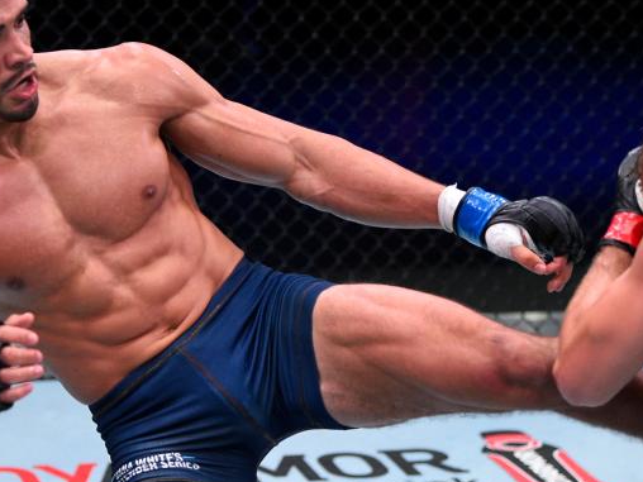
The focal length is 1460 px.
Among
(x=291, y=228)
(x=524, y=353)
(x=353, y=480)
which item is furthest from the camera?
(x=291, y=228)

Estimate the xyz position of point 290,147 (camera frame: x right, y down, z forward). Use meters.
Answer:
(-0.06, -0.17, 2.70)

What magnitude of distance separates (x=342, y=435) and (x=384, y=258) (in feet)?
6.25

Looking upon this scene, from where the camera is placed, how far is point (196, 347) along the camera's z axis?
255 centimetres

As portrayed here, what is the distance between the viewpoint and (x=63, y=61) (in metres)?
2.61

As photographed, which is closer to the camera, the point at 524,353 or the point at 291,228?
the point at 524,353

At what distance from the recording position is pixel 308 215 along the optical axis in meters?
6.50

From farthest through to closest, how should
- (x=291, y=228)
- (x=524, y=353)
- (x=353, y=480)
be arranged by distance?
(x=291, y=228) > (x=353, y=480) > (x=524, y=353)

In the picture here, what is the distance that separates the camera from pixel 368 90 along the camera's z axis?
6.59 meters

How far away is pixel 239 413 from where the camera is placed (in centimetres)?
251

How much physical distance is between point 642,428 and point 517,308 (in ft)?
10.9

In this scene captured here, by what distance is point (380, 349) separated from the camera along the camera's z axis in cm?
242

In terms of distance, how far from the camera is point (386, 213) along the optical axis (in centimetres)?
266

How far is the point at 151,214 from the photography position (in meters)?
2.58

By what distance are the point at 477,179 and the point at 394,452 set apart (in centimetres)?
257

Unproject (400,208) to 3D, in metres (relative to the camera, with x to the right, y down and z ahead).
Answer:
(0.14, -0.06, 2.65)

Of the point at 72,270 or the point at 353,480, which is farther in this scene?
the point at 353,480

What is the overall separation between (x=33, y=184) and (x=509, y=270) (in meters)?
3.77

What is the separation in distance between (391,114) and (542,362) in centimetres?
429

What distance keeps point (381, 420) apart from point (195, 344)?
0.35 m

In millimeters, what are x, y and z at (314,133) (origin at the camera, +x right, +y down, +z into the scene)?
(-13, -200, 2719)

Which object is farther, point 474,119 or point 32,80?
point 474,119

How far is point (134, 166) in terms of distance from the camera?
2537mm
